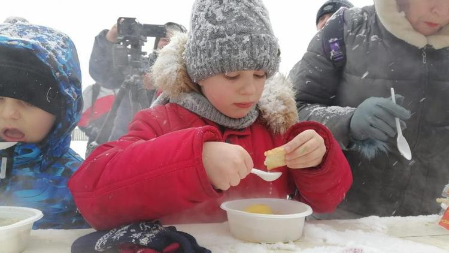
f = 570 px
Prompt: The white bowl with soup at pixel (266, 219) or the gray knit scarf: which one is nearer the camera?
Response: white bowl with soup

